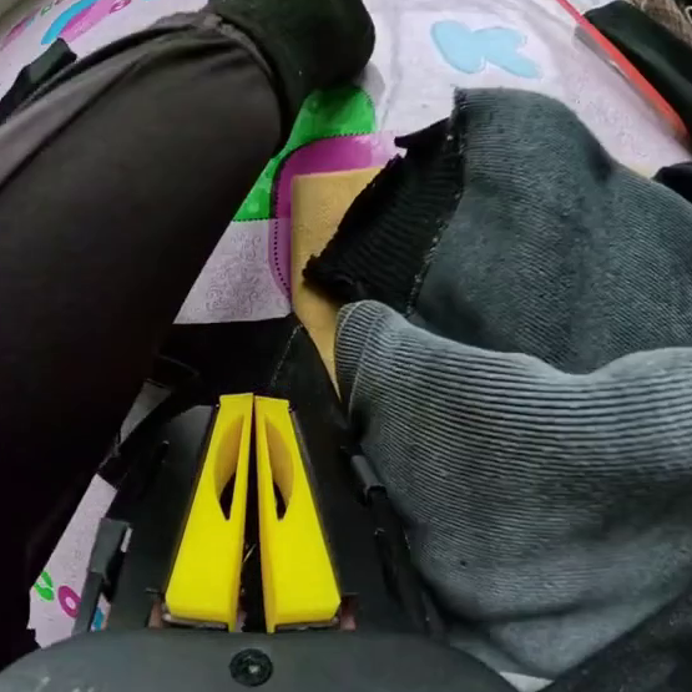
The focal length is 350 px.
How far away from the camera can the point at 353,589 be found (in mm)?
57

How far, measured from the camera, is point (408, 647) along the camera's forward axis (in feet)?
0.14

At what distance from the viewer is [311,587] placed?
2.22 inches

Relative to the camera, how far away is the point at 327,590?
0.06 metres

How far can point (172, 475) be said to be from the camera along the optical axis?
7.2 cm

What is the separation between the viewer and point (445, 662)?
42 mm

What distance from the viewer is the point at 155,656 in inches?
1.27

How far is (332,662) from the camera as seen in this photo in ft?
0.13

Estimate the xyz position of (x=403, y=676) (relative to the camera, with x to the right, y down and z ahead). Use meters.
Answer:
(0.013, 0.049, 0.039)

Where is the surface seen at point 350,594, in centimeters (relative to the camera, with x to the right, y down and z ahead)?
(0.3, 4.6, 5.6)

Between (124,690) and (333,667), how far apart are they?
32 mm

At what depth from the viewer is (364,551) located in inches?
2.60

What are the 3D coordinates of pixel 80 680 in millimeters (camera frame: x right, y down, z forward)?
(-35, 48, 24)
